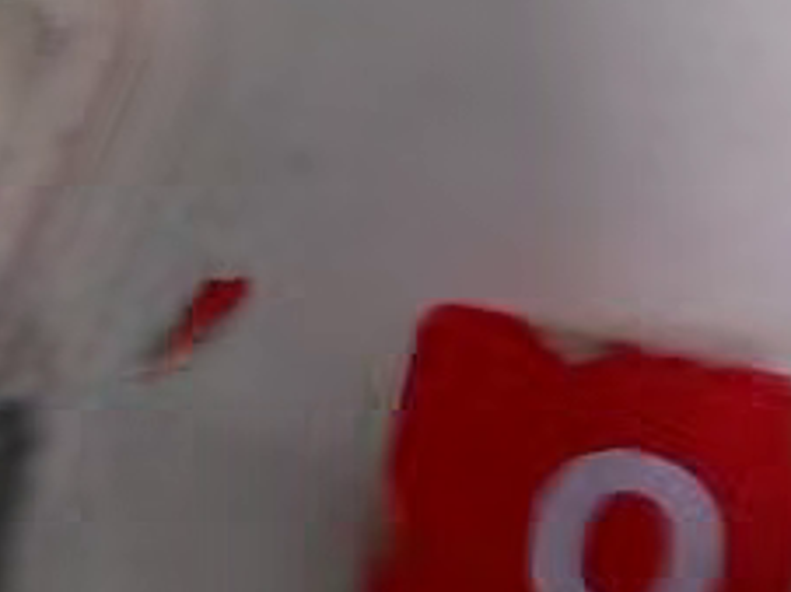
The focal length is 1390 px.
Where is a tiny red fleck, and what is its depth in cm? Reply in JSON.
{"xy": [218, 299], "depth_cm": 11.1}
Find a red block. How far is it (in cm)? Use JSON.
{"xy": [593, 572], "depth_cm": 9.9}
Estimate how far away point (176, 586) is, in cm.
10.6
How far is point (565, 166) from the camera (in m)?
0.112
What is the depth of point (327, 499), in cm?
10.6
